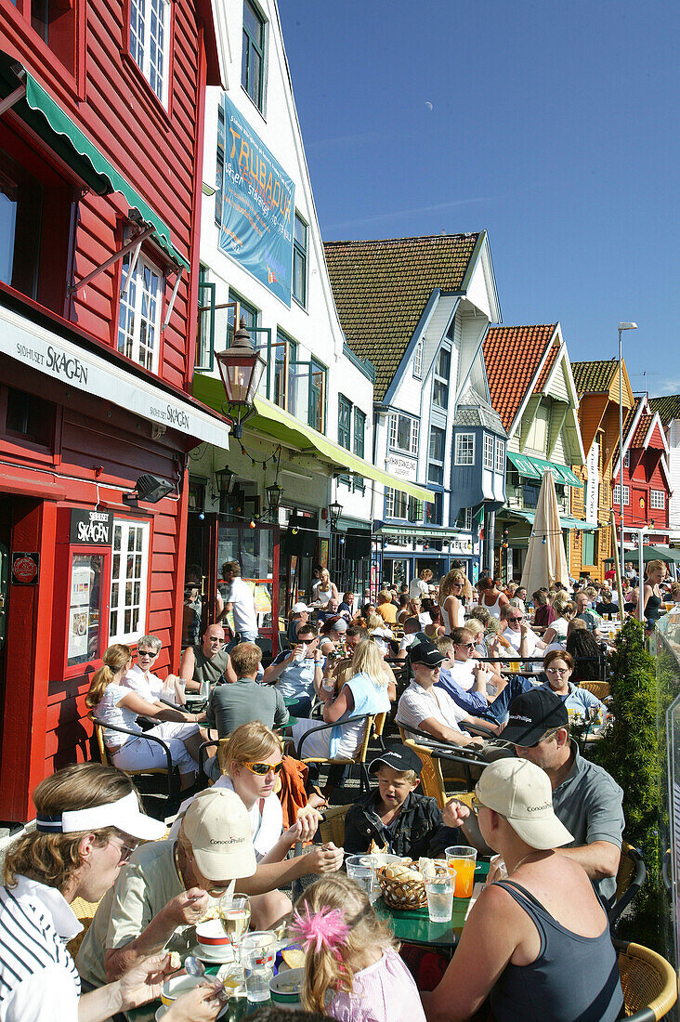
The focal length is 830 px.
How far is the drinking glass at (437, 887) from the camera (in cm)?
325.8
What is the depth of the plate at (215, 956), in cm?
282.8
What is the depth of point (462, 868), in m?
3.492
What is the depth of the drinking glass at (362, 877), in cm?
344.7
